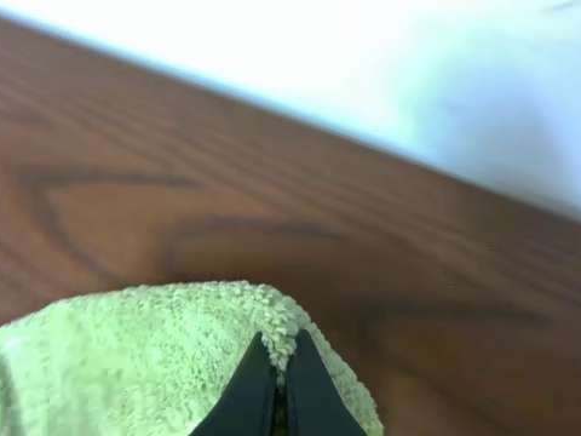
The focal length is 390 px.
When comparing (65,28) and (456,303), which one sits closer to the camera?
(456,303)

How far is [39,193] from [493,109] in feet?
0.847

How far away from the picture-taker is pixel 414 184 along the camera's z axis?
0.788 feet

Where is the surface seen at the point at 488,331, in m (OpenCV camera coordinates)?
(0.103, 0.059, 0.207)

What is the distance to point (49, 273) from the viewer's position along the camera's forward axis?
20.6cm

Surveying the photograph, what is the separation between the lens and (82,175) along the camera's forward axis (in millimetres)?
231

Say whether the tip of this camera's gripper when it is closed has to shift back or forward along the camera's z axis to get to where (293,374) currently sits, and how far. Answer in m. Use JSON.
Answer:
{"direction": "back", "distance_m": 0.025}

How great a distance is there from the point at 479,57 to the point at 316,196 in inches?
4.28

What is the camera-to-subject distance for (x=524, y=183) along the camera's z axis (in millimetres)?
233

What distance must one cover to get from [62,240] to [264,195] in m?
0.116

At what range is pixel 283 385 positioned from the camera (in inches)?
2.85

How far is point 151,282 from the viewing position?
0.207 metres

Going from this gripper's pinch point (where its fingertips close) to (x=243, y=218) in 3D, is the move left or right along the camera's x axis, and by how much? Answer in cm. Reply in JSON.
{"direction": "left", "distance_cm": 2.4}

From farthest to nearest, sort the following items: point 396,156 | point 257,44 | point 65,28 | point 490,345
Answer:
1. point 65,28
2. point 396,156
3. point 257,44
4. point 490,345

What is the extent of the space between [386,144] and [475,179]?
57mm

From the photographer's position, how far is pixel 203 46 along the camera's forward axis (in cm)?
23.9

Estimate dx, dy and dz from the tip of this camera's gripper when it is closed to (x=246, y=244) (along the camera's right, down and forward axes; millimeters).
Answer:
(-22, -20, 124)

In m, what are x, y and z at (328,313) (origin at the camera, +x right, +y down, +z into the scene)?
(0.020, 0.050, 0.206)

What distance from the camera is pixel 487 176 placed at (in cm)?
23.8

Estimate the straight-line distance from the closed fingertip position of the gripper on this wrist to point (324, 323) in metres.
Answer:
0.112

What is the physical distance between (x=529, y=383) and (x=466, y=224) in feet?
0.285

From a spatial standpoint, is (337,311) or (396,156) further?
(396,156)

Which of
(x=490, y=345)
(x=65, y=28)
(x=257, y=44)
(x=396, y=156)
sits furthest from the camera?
(x=65, y=28)

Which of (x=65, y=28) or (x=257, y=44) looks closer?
(x=257, y=44)

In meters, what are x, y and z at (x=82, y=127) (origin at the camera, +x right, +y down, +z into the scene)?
(-0.132, -0.057, 0.245)

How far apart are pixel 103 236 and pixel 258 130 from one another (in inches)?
4.44

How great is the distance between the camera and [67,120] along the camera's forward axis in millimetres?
246
